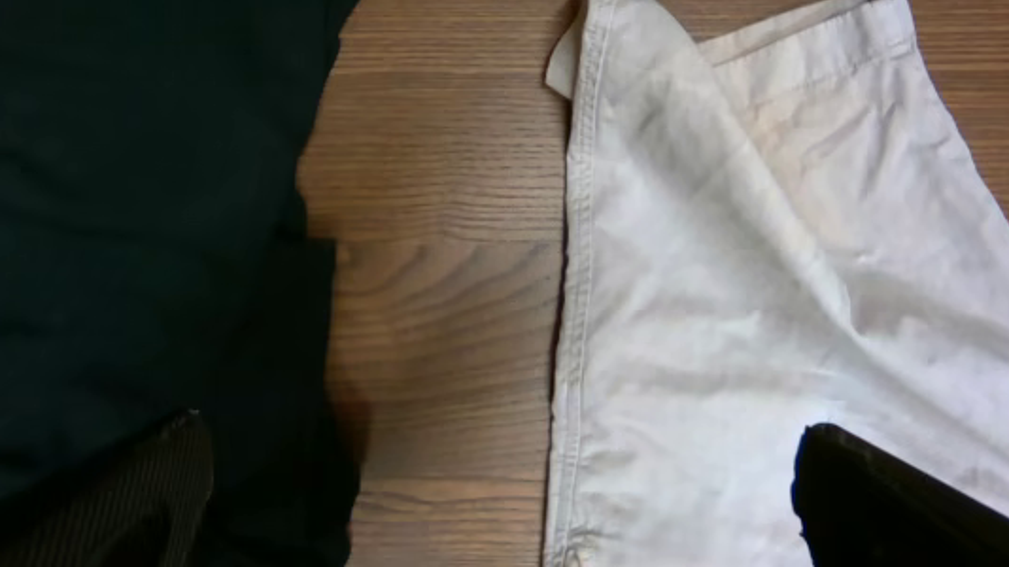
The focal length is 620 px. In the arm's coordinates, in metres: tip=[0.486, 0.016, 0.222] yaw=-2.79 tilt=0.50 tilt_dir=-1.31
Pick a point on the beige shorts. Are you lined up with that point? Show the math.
Beige shorts: pixel (803, 290)
Spot straight below the gripper: (480, 311)
Error right in the image ≈ 0.174 m
Error up in the image ≈ 0.013 m
Image right, in the arm's axes = (cos(yaw), sin(yaw)) = (cos(-2.79), sin(-2.79)) = (-0.939, -0.344)
Image up, in the arm's axes = (-sin(yaw), cos(yaw)) = (0.344, -0.939)
Move = error right × image right + error up × image up = 0.174 × (-0.939, -0.344) + 0.013 × (0.344, -0.939) = (-0.159, -0.072) m
Target = tip + move = (0.486, 0.016) + (-0.159, -0.072) = (0.327, -0.056) m
Length of the move = √((-0.159)² + (-0.072)²) = 0.175 m
Lined up (within 0.02 m)? 0.175 ≥ 0.02, so no
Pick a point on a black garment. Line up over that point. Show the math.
Black garment: pixel (123, 12)
Spot straight below the gripper: (480, 311)
Error right in the image ≈ -0.173 m
Error up in the image ≈ 0.142 m
Image right, in the arm's axes = (cos(yaw), sin(yaw)) = (cos(-2.79), sin(-2.79)) = (-0.939, -0.344)
Image up, in the arm's axes = (-sin(yaw), cos(yaw)) = (0.344, -0.939)
Move = error right × image right + error up × image up = -0.173 × (-0.939, -0.344) + 0.142 × (0.344, -0.939) = (0.211, -0.074) m
Target = tip + move = (0.486, 0.016) + (0.211, -0.074) = (0.697, -0.058) m
Length of the move = √(0.211² + (-0.074)²) = 0.224 m
Lined up to begin with (within 0.02 m)? 0.224 ≥ 0.02, so no
